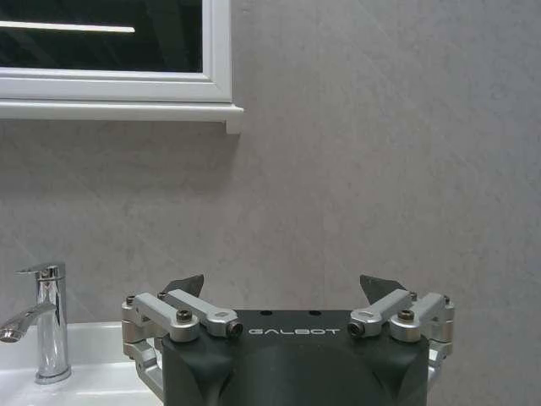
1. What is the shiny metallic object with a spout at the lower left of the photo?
A tap
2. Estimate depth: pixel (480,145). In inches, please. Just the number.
29.0
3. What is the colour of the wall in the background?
Grey
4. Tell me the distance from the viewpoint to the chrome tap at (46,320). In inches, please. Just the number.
20.8
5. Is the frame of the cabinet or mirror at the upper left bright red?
No, the frame at the upper left is white.
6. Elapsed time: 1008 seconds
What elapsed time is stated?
The stated elapsed time is 1008 seconds.
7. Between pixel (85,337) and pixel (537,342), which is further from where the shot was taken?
pixel (537,342)
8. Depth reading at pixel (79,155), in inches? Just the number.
24.9
